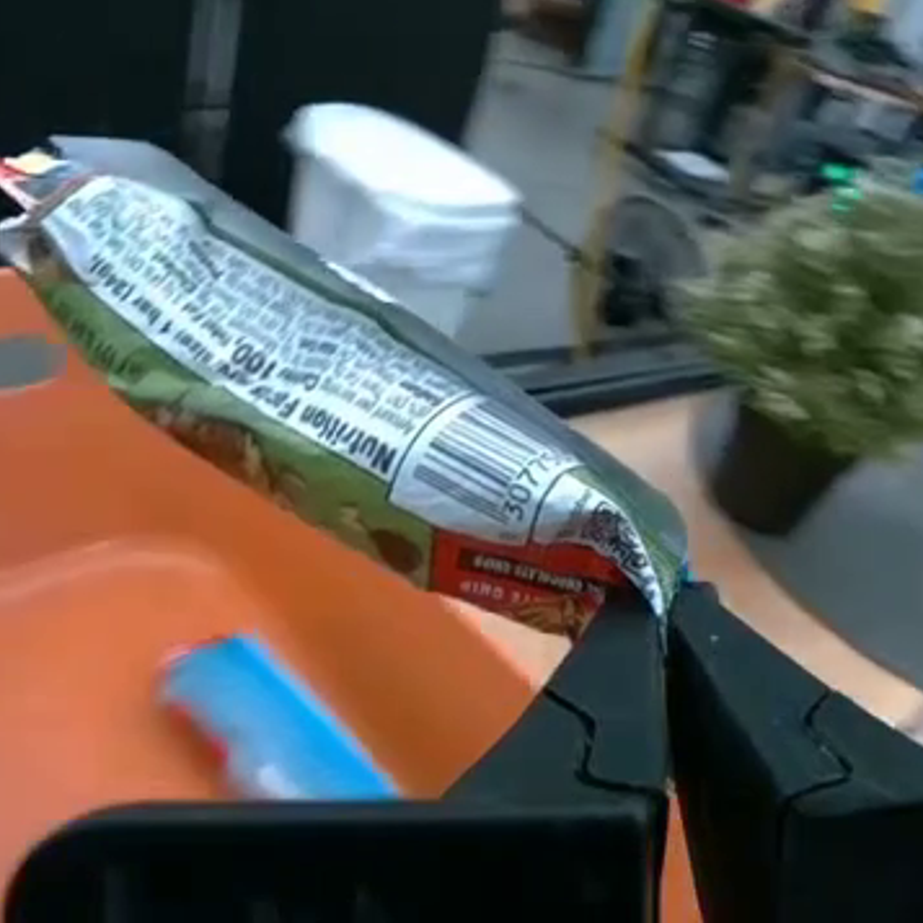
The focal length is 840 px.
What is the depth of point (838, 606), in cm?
50.4
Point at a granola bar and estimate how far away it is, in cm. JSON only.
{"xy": [316, 404], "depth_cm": 11.1}
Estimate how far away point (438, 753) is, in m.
0.301
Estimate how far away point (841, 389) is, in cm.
42.7
